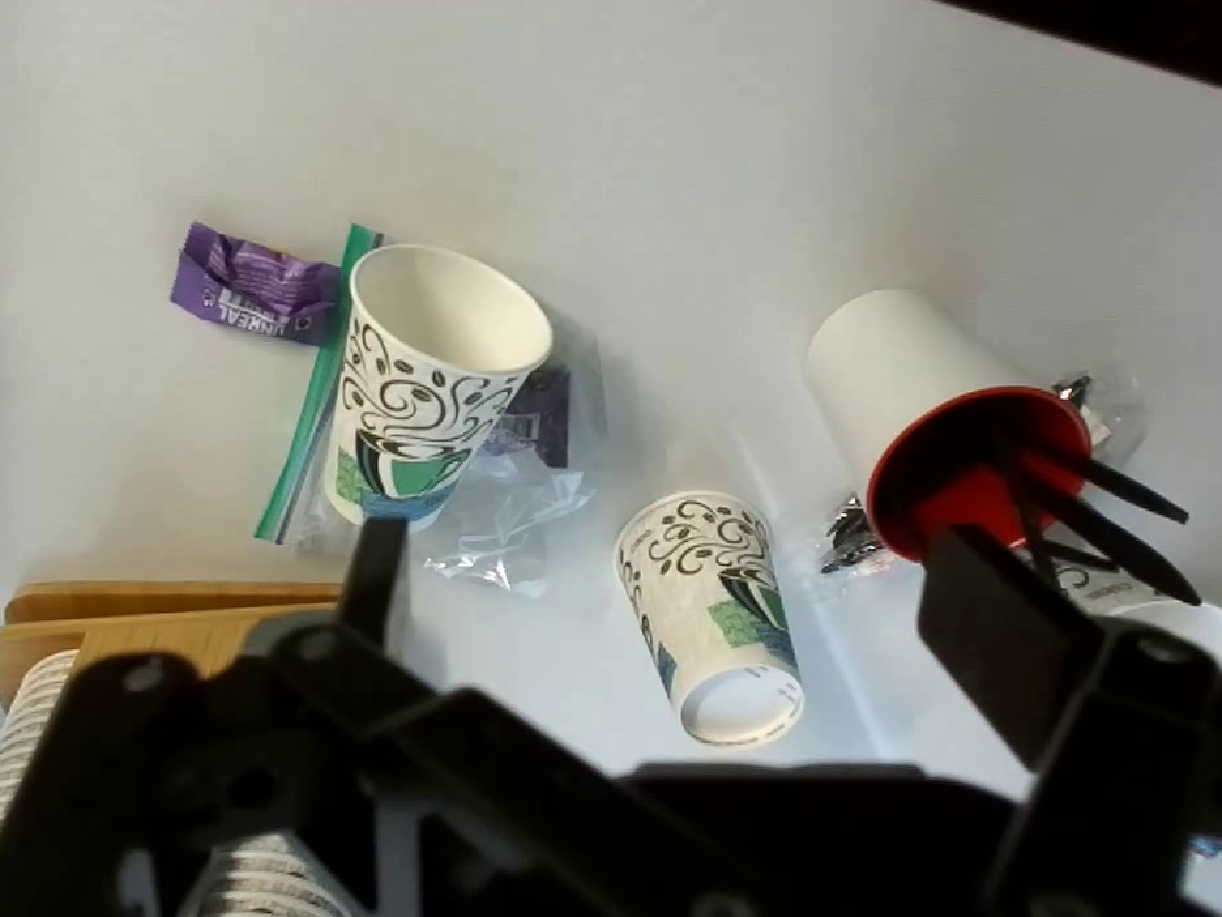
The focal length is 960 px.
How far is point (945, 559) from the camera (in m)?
0.15
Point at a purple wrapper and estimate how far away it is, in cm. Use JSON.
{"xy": [264, 291], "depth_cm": 43.2}
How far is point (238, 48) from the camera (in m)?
0.39
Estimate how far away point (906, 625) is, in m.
0.58
